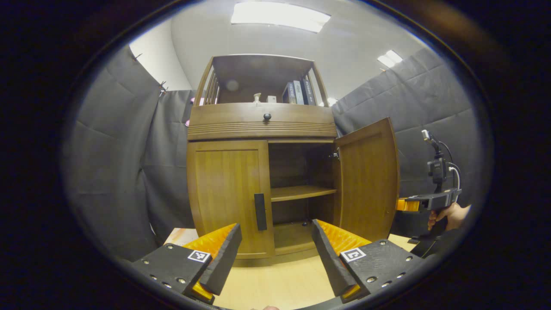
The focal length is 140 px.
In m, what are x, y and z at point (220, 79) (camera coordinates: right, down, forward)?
(-0.372, -0.600, 0.743)

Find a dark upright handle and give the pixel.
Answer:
(259, 212)

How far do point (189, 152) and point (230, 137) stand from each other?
13.6 centimetres

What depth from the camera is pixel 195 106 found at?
368mm

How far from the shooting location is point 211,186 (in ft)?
1.125

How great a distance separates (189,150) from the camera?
345 mm

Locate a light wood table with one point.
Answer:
(275, 284)

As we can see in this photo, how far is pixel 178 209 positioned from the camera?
77.2 centimetres

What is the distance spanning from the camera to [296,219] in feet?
2.386

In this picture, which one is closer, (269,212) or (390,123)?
(390,123)

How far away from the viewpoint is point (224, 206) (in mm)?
345

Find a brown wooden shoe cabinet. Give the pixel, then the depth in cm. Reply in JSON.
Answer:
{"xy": [262, 127], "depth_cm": 39.8}

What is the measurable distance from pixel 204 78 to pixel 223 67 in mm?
271

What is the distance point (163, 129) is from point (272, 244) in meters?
1.193

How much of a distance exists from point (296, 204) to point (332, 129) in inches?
20.17

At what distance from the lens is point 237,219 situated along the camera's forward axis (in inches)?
13.70

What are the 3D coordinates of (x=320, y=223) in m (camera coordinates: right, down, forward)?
(0.052, 0.087, 0.135)

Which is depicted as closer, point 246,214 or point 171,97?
point 246,214

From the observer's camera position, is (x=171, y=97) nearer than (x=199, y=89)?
No

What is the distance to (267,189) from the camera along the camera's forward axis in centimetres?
37.5

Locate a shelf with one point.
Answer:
(301,192)
